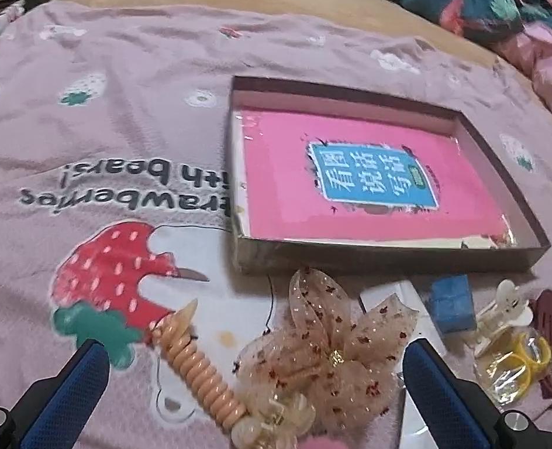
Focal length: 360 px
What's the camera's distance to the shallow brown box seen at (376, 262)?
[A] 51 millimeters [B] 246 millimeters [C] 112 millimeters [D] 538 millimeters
B

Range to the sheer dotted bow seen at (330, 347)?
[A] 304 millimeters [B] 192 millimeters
B

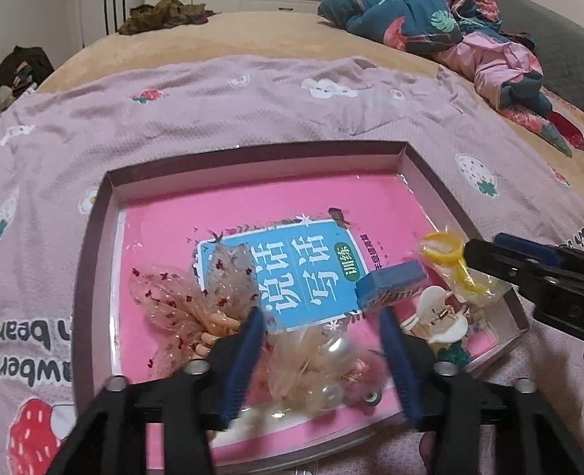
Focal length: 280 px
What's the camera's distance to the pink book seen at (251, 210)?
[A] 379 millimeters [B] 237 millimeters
B

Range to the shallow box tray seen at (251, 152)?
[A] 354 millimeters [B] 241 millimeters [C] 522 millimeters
B

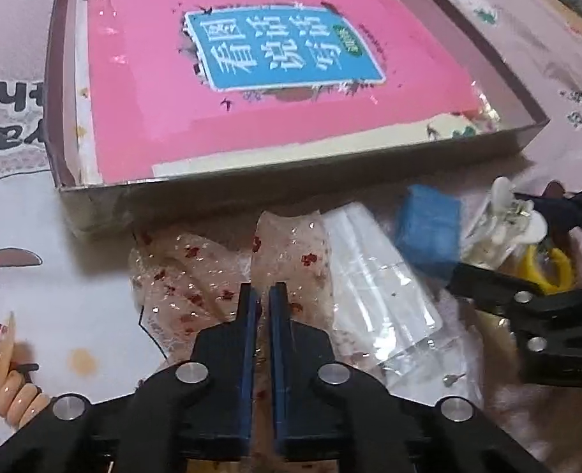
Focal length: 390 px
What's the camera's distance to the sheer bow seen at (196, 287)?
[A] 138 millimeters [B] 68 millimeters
A

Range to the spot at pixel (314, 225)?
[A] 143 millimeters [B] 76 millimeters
A

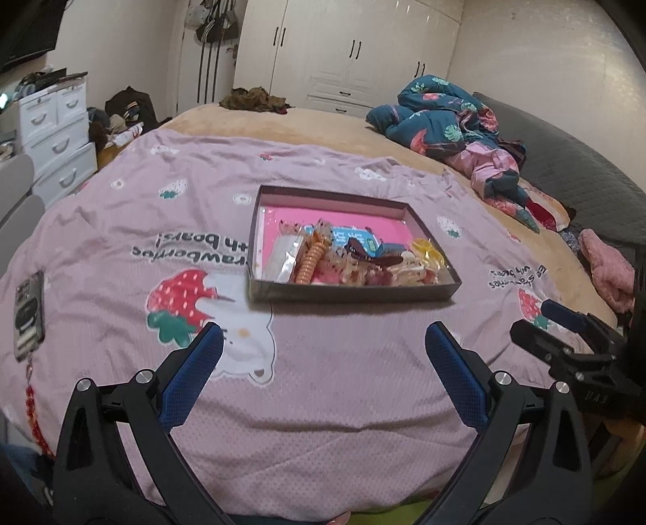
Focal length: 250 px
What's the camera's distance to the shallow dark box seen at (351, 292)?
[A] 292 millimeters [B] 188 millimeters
A

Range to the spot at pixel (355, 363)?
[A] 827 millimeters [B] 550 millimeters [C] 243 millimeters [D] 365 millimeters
C

